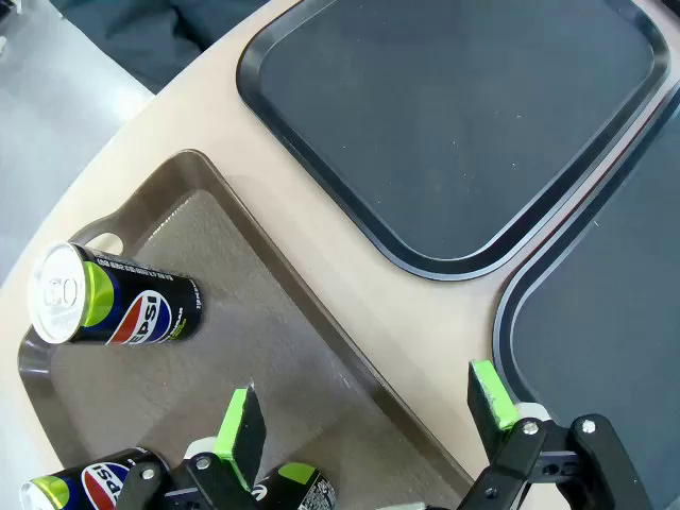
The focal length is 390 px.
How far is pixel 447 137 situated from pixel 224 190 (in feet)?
0.53

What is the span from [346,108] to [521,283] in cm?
17.0

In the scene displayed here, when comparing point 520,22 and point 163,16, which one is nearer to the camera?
point 520,22

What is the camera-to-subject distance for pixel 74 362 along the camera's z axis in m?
0.28

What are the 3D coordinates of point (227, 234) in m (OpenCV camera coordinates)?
(-0.080, -0.019, 0.266)

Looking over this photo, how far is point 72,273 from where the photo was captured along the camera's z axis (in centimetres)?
15.1

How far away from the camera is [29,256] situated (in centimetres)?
31.1

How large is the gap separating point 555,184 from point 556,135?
3.8cm

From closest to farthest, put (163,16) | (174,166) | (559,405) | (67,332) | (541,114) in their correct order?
(67,332), (559,405), (541,114), (174,166), (163,16)

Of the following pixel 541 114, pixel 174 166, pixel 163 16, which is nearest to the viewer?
pixel 541 114

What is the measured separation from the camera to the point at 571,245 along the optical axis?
8.82 inches

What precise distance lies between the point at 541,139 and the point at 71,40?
6.316 feet

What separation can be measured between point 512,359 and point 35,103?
1922 mm

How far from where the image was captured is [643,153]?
0.22 meters

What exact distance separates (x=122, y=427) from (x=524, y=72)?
0.42 metres

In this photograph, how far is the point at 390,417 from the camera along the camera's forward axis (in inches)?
8.99

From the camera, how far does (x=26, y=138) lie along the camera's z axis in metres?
1.20

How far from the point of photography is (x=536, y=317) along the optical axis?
0.22m

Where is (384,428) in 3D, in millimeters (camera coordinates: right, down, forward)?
(28, 107, 230)

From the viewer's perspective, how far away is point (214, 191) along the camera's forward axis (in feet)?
0.90

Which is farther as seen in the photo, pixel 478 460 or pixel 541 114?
pixel 541 114

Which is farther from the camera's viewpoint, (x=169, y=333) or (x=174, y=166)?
(x=174, y=166)

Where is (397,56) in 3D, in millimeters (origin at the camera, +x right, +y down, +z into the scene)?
(44, -154, 262)
